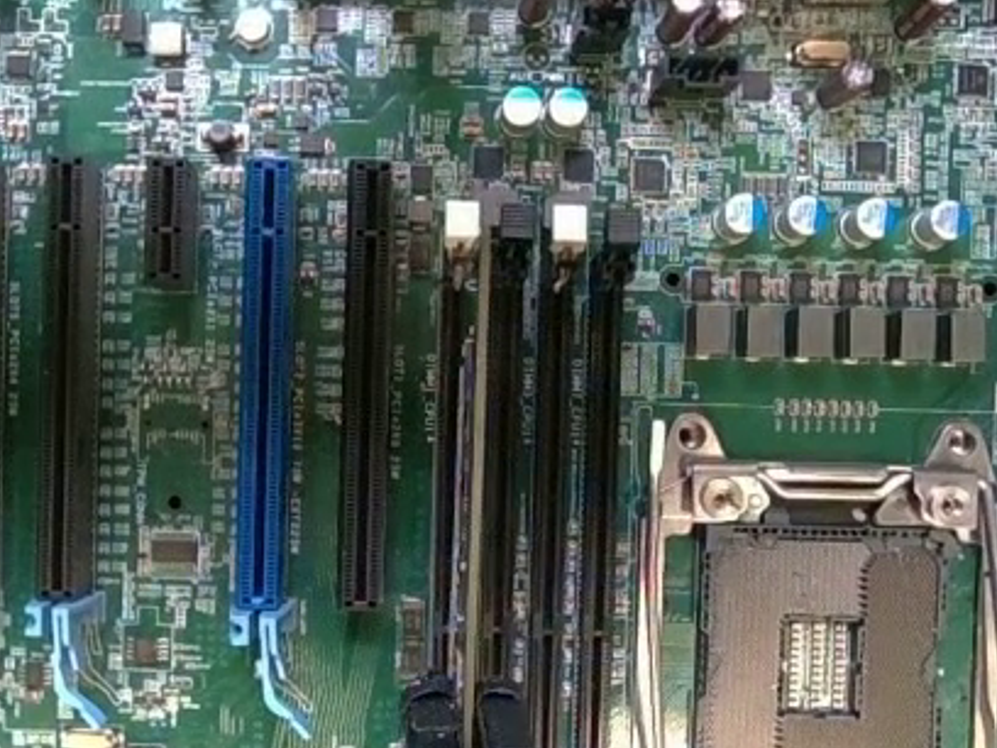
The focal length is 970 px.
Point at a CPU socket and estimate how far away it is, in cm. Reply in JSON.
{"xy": [819, 644], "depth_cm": 19.9}
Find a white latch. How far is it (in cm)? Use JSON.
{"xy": [460, 221], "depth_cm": 18.4}
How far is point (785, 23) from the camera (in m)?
0.200
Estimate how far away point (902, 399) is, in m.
0.200
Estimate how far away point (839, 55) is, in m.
0.197
